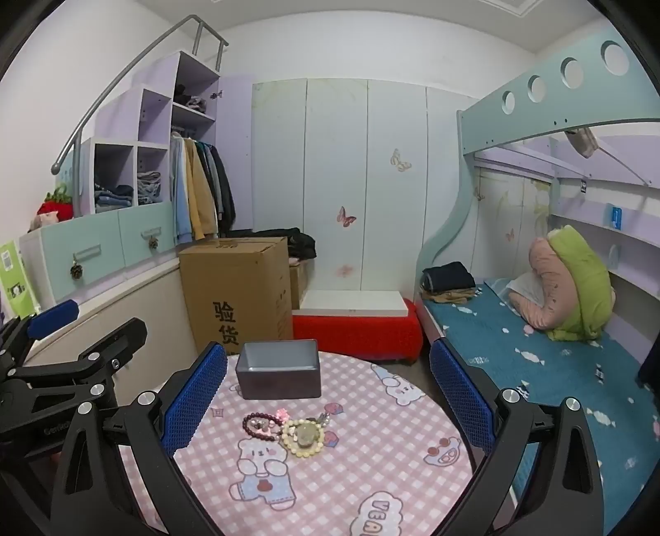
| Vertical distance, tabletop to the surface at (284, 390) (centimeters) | 2.3 |
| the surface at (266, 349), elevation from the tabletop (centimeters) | 6.1 |
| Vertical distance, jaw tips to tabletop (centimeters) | 26.4 |
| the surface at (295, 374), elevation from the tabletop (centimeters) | 5.8 |
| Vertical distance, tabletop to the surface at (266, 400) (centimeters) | 0.0 |
